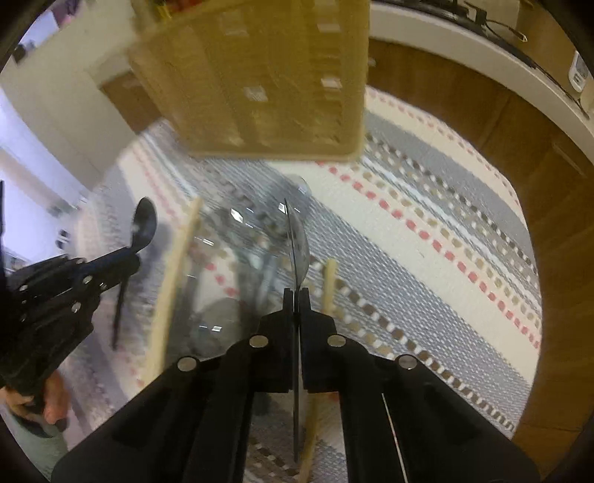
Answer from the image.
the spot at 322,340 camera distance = 0.082 meters
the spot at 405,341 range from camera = 0.126 meters
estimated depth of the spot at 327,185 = 0.178 meters
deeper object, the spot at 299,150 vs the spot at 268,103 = the spot at 299,150
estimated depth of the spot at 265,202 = 0.180 meters
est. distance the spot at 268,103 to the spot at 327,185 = 0.079 meters
